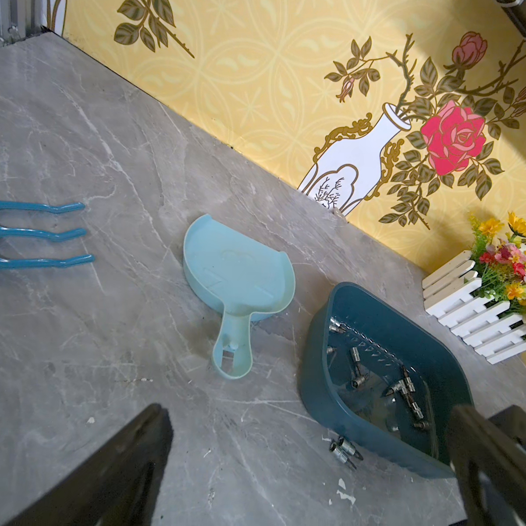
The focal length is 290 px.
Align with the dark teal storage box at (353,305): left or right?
It's right for the dark teal storage box at (353,305).
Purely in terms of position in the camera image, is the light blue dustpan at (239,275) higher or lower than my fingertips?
In the camera image, the light blue dustpan at (239,275) appears higher than the fingertips.
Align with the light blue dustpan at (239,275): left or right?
It's left for the light blue dustpan at (239,275).
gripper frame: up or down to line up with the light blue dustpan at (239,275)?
In the end effector's frame, the vertical direction toward the light blue dustpan at (239,275) is down.
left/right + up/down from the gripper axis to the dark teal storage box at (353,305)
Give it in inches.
To line the gripper up with the dark teal storage box at (353,305) in its own frame, it should move 2.7 in right and 6.1 in down.
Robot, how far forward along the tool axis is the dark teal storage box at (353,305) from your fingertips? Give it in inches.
10.7 in more.
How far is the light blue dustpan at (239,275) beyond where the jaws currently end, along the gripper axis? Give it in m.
0.261 m along the approach axis.
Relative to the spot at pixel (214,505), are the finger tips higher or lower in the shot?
The finger tips are higher in the shot.
